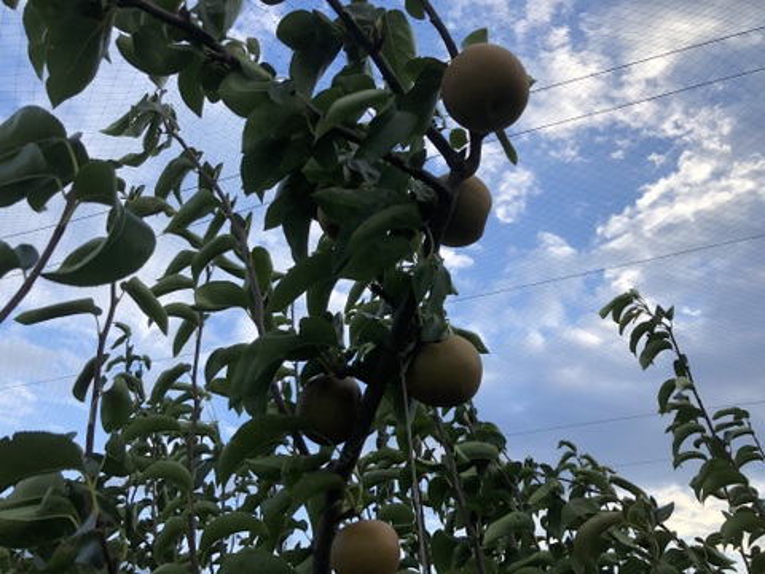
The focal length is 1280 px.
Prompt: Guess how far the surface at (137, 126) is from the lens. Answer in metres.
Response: 1.82 m.

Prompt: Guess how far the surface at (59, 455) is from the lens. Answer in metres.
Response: 1.33 m.

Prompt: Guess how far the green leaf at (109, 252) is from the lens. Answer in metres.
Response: 1.12 m.

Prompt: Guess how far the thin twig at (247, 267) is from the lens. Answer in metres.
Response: 1.68 m.

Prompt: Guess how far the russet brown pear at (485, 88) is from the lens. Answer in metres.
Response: 1.40 m.

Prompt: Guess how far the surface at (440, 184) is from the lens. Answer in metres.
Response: 1.44 m.

